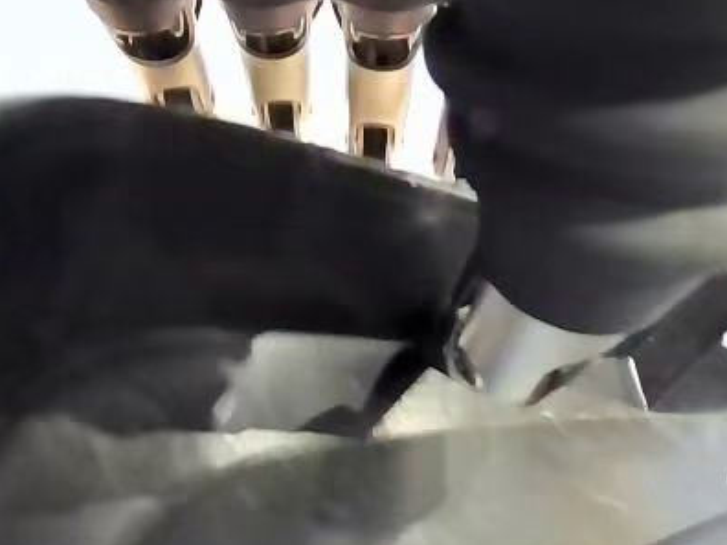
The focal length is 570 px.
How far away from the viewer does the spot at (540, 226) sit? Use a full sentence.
The distance between the lens and the spot at (540, 226) is 8.2 cm.
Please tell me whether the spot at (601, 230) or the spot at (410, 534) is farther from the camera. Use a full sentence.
Of the spot at (601, 230) and the spot at (410, 534), the one farther from the camera is the spot at (410, 534).
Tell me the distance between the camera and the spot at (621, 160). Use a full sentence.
Relative to the camera, the spot at (621, 160) sits at a depth of 6.6 cm.
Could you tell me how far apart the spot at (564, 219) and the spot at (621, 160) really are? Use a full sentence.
The 3D distance between the spot at (564, 219) and the spot at (621, 160) comes to 1.4 cm.
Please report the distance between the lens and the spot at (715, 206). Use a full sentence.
Looking through the camera, the spot at (715, 206) is about 7.1 cm away.
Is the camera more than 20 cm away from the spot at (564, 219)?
No.
